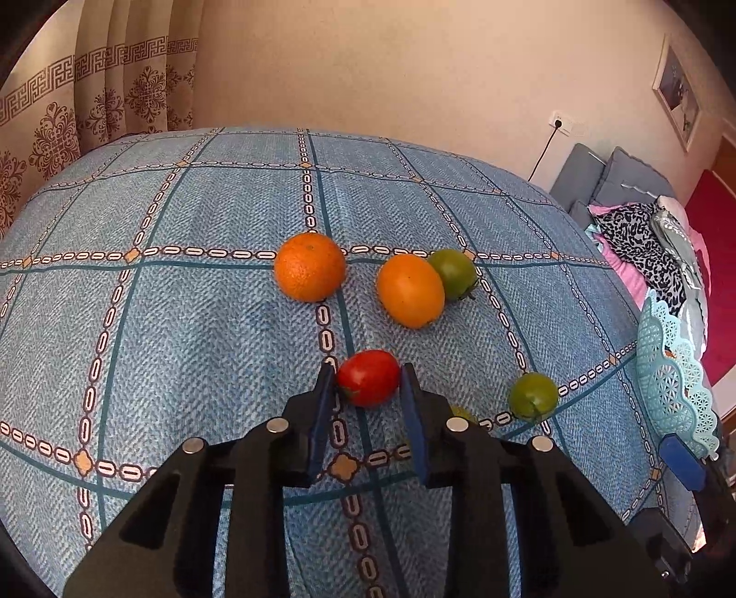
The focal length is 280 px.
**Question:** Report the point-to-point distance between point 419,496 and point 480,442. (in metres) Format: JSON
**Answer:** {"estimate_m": 0.059}

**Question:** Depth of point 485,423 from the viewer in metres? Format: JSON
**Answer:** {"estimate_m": 0.132}

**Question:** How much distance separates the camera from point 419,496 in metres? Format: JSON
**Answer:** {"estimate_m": 0.102}

